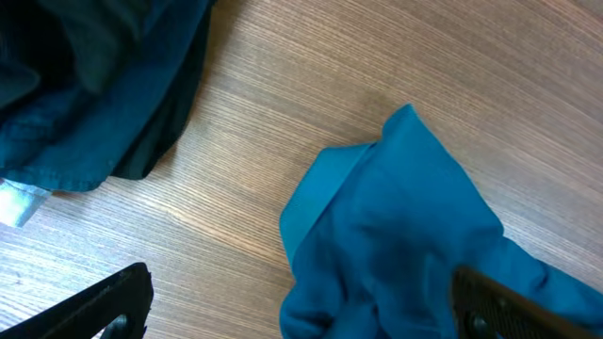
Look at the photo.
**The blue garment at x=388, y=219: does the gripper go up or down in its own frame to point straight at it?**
down

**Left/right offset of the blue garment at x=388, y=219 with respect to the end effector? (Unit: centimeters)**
8.4 cm right

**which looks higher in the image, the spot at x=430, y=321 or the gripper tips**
the gripper tips

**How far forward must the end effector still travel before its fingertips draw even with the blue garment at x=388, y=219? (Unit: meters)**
0.176 m

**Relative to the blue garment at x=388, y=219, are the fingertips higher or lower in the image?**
lower

